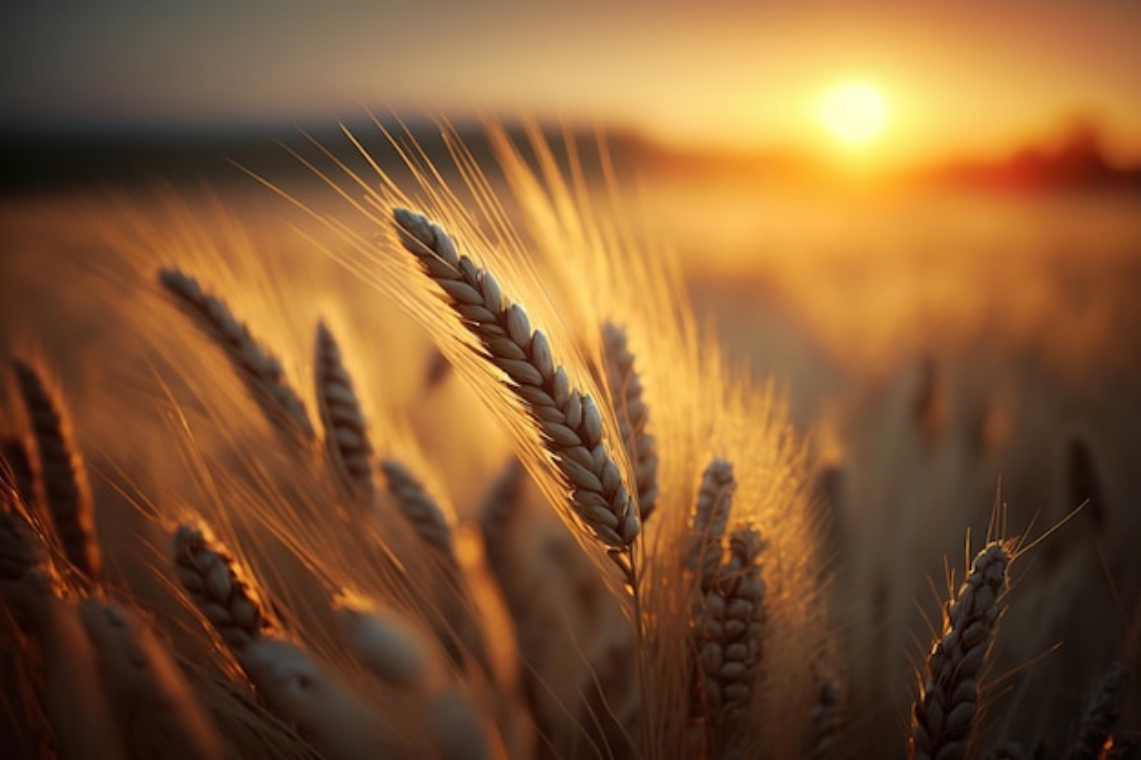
Tell me if pixel 724,596 is beyond 31 cm from the camera. Write 1 for yes and 0 for no.
Answer:
0
Figure out the depth difference between pixel 310,441 and the closer pixel 607,482
(in cm) Just the number.
Answer:
7.0
Find the real distance, not the image one, between the dry wheat husk at 533,383 and pixel 724,596. (in cm) Just the number.
Answer:
6.8
What's the camera's distance to the dry wheat husk at 533,383? (in cm) Just the number.
Answer:
17.6
distance from camera to pixel 584,485? (in cm) Just the number.
Answer:
17.6
Estimate the real-world distance between pixel 607,482 and pixel 310,441. (in cm) Just the number.
Answer:
11.2
